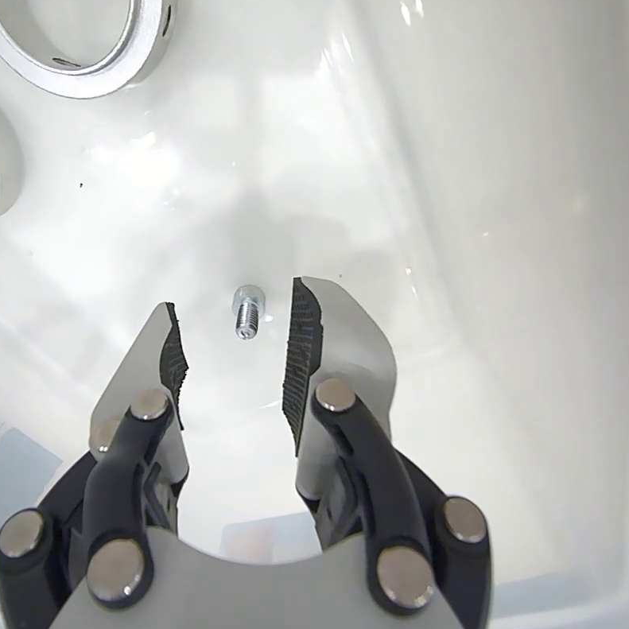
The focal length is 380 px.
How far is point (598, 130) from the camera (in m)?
0.10
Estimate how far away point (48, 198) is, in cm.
13.1
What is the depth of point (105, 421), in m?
0.09
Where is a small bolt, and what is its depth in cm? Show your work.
Pixel: (246, 315)
Edge pixels: (248, 285), (248, 339)
Size in the image = 339 − 285 = 54 px
Physical size ≈ 2.1 cm
Depth = focal length × physical size ÷ size in the image = 380 × 2.1 ÷ 54 = 14.8 cm
